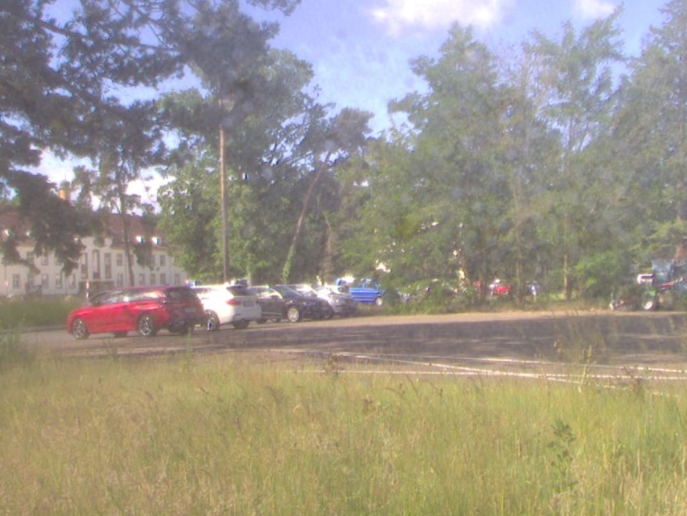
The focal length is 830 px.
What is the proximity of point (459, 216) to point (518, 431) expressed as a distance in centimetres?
2407

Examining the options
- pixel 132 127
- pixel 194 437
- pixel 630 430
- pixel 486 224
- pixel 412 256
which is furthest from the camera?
pixel 486 224

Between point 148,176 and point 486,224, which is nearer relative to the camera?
point 148,176

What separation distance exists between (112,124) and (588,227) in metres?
16.5

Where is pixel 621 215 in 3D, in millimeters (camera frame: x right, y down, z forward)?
(9253, -1349, 27749)

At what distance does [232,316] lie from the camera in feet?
84.0

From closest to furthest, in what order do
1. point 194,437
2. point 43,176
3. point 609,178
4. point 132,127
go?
1. point 194,437
2. point 132,127
3. point 609,178
4. point 43,176

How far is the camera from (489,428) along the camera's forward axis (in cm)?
559

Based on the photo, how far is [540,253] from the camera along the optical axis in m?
31.7

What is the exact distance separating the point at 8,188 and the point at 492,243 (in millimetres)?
23576

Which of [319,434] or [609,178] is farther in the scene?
[609,178]

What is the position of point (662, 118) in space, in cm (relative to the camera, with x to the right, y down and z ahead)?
(1131, -474, 2973)

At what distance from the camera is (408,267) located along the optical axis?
3270 centimetres

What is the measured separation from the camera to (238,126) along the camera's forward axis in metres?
19.5

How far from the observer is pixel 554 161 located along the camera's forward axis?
2800 cm

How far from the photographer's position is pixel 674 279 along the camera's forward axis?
97.6ft

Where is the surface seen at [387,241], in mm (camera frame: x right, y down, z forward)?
(1633, -581, 30869)

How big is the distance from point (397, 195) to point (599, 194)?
724 cm

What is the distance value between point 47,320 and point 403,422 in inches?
1237

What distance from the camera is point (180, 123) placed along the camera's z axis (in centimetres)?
1803

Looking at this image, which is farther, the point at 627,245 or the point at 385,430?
the point at 627,245

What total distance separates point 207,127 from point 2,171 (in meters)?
25.3

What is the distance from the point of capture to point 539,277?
31.1 m
